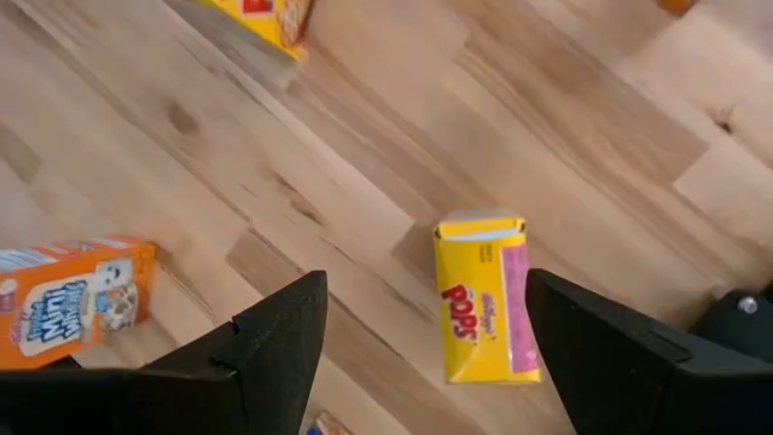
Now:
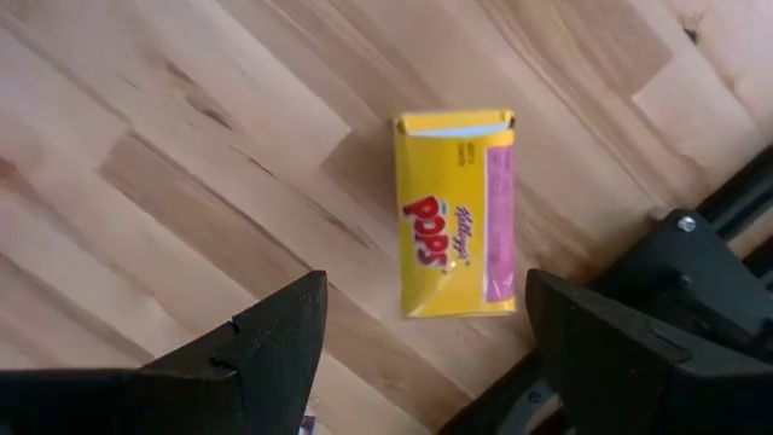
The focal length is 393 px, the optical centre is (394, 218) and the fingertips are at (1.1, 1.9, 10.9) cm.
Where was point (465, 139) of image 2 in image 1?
[485, 242]
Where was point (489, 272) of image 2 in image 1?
[513, 346]
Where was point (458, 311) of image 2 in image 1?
[490, 378]
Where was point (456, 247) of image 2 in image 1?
[483, 325]
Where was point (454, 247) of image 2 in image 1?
[481, 324]
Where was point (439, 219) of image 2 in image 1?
[468, 302]
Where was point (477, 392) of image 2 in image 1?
out of view
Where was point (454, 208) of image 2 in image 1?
[479, 294]
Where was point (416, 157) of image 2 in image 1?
[448, 256]
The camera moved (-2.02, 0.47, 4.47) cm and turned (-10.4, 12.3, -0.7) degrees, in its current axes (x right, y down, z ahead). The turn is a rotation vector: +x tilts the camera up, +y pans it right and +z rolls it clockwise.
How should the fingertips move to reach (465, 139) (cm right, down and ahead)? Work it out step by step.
In image 1: (485, 242)
Lens distortion: small
With the camera's turn undone = (485, 242) rotated by (10.4, -12.3, 0.7) degrees = (399, 171)
Shift in x = 399 - 465 = -66 px
Pixels from centre = 399 - 394 = 5 px
Depth = (focal length * move right - pixels from centre * move ahead) / shift = (393 * (-2.02) - 5 * 4.47) / (-66) = (-793.86 - 22.35) / (-66) = -816.21 / (-66) = 12.4 cm
Right of the camera = (x - centre x) * depth / focal length = (465 - 394) * 12.4 / 393 = 2.2 cm
Down from the camera = (y - centre y) * depth / focal length = (139 - 218) * 12.4 / 393 = -2.5 cm
From the fingertips = (right, down, depth) - fingertips = (2.2, -2.5, 12.4) - (1.1, 1.9, 10.9) = (1.1, -4.4, 1.5) cm
Between the fingers? no
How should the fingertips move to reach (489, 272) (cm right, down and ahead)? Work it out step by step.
In image 1: (513, 346)
Lens distortion: small
With the camera's turn undone = (513, 346) rotated by (10.4, -12.3, 0.7) degrees = (421, 268)
Shift in x = 421 - 489 = -68 px
Pixels from centre = 421 - 394 = 27 px
Depth = (focal length * move right - pixels from centre * move ahead) / shift = (393 * (-2.02) - 27 * 4.47) / (-68) = (-793.86 - 120.69) / (-68) = -914.55 / (-68) = 13.4 cm
Right of the camera = (x - centre x) * depth / focal length = (489 - 394) * 13.4 / 393 = 3.2 cm
Down from the camera = (y - centre y) * depth / focal length = (272 - 218) * 13.4 / 393 = 1.8 cm
From the fingertips = (right, down, depth) - fingertips = (3.2, 1.8, 13.4) - (1.1, 1.9, 10.9) = (2.1, -0.1, 2.5) cm
Between the fingers? no
